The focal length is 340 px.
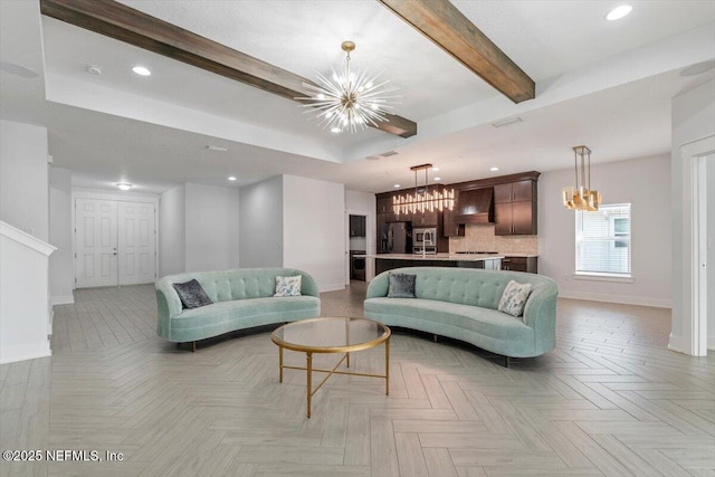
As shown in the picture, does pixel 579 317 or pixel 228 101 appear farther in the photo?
pixel 579 317

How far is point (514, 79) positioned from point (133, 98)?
429cm

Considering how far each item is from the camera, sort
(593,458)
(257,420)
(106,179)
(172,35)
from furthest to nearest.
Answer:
1. (106,179)
2. (172,35)
3. (257,420)
4. (593,458)

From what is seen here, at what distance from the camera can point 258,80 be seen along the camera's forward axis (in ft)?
11.2

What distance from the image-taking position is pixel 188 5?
2.56 m

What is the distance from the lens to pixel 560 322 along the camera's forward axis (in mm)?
5078

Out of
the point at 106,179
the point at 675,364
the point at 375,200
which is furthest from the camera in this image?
the point at 375,200

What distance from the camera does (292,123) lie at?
5078 mm

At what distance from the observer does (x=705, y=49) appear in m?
2.87

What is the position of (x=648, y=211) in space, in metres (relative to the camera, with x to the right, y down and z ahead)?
(5.37, -0.49, 6.34)

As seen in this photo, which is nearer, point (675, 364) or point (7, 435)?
point (7, 435)

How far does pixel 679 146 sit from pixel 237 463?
16.5ft

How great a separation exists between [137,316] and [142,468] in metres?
4.36

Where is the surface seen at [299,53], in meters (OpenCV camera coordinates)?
(-0.53, -1.72, 3.19)

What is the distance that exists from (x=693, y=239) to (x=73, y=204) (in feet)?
39.4

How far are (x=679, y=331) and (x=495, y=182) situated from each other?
4874 mm

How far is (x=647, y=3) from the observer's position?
2576 mm

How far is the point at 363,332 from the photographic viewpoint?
305 cm

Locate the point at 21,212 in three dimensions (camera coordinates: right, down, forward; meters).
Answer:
(-4.24, -0.32, 4.34)

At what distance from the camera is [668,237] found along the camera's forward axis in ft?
20.3

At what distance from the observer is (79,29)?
285 centimetres

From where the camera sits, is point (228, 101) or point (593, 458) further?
point (228, 101)

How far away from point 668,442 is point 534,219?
612 cm
